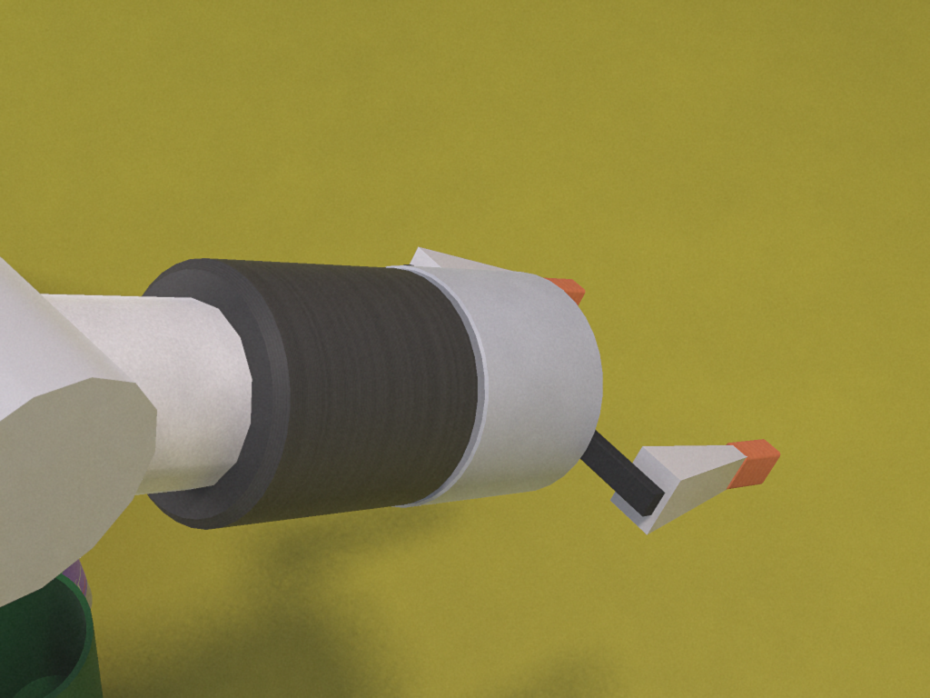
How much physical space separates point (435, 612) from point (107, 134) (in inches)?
15.55

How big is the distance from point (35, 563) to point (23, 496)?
0.086 ft

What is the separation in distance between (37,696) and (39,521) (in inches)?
16.75

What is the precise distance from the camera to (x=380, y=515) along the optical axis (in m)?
0.782

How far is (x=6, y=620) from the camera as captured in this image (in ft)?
2.225

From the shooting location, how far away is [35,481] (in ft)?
1.033

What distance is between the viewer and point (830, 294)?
34.63 inches

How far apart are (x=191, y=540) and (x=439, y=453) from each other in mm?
388

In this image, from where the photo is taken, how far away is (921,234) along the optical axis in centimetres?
91.0

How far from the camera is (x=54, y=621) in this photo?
683 mm

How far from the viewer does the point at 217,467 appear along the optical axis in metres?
0.372

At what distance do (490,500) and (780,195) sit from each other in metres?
0.291

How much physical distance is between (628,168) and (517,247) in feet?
0.325

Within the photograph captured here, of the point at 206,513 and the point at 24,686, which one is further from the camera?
the point at 24,686

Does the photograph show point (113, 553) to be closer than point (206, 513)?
No

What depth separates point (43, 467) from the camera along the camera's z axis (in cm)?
31.4

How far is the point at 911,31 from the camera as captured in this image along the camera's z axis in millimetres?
1020

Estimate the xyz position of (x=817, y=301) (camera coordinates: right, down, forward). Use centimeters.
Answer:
(21.1, -2.8, 87.6)

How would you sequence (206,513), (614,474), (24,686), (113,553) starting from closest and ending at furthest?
(206,513) < (614,474) < (24,686) < (113,553)

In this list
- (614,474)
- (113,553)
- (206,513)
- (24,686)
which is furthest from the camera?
(113,553)

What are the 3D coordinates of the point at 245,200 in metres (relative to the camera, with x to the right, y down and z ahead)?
(-0.136, -0.092, 0.912)

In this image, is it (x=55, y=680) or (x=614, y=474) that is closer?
(x=614, y=474)

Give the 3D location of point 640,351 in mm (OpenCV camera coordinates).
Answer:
(102, 1, 851)
